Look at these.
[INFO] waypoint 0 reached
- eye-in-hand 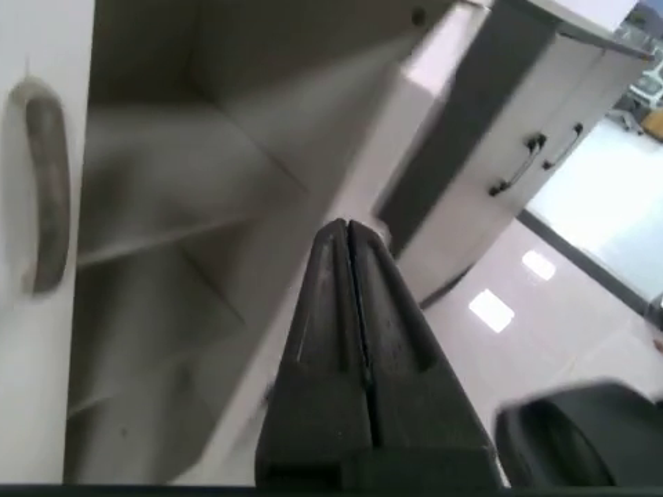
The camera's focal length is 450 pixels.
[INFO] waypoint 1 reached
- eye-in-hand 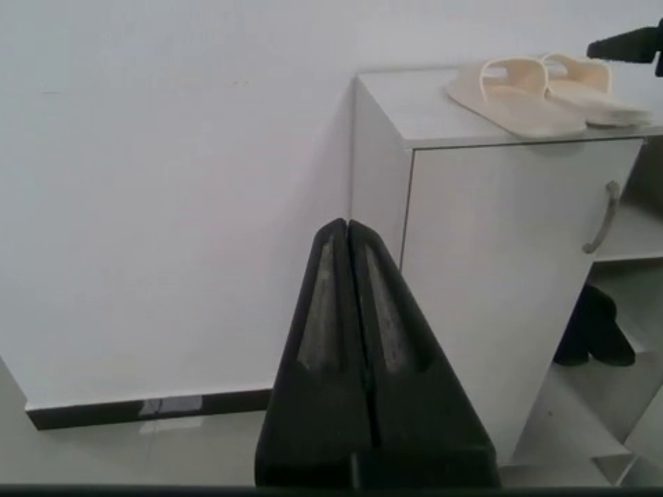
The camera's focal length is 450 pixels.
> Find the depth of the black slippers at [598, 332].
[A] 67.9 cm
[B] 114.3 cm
A
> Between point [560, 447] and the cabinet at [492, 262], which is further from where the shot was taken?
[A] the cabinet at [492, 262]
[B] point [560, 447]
B
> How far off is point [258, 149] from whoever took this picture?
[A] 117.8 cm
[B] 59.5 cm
B
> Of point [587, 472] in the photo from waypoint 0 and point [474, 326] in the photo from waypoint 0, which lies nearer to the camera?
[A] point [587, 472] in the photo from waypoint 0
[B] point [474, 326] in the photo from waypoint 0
A
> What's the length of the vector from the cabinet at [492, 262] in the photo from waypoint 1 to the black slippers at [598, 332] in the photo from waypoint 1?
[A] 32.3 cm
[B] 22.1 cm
A
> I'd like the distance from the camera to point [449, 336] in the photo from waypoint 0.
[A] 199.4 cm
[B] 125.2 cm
B
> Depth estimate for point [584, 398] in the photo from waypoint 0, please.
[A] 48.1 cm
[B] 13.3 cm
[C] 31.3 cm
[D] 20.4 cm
C
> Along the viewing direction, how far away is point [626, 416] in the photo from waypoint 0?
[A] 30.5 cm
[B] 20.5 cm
A
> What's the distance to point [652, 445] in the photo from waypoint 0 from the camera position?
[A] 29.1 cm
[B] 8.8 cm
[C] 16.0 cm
A
